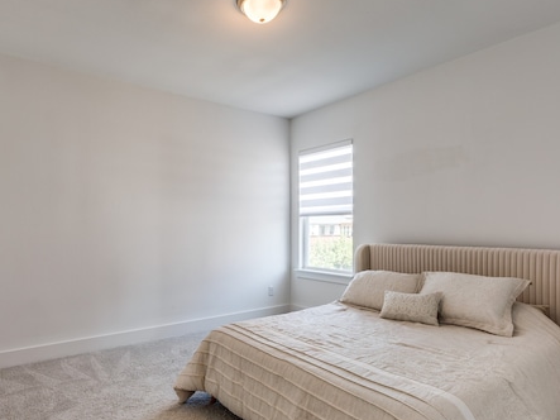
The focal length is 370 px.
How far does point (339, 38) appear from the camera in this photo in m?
2.96

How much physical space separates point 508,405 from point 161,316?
3025 mm

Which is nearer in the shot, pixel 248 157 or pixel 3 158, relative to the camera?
pixel 3 158

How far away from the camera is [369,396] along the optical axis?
1.56 m

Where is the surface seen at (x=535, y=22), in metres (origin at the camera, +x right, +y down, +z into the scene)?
(1.75, -1.30, 2.94)

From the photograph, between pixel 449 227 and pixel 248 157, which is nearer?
pixel 449 227

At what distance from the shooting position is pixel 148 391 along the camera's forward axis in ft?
8.23

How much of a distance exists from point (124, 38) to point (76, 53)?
0.53 meters

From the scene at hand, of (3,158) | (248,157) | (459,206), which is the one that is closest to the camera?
(3,158)

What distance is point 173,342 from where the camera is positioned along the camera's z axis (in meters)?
3.59

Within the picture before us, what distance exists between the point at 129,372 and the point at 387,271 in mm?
2389

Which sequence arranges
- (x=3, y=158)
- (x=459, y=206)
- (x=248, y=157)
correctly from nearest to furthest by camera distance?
(x=3, y=158) < (x=459, y=206) < (x=248, y=157)

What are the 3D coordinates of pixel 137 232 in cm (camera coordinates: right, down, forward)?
(-146, 23, 360)

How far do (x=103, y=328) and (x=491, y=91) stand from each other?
13.0 ft

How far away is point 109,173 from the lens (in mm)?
3435

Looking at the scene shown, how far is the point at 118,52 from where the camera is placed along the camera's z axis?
2.98 meters

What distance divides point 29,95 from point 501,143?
392 centimetres

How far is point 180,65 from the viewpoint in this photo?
10.8 feet

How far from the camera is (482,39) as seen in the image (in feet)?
10.3

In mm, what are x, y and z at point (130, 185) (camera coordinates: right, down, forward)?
(-1507, -246, 3575)

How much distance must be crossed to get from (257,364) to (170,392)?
0.94 meters

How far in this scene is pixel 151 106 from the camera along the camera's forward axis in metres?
3.75

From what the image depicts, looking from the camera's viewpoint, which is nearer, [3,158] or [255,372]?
[255,372]
